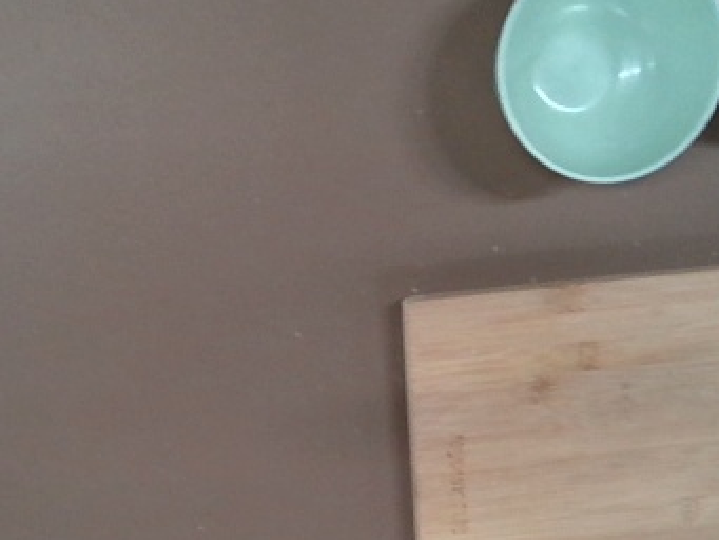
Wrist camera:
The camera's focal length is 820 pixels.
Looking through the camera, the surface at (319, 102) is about 47.3 cm away.
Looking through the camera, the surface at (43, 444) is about 48.7 cm away.
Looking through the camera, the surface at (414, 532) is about 51.3 cm away.
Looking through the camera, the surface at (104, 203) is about 46.9 cm away.
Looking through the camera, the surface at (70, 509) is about 49.6 cm away.
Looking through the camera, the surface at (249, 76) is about 46.7 cm away.
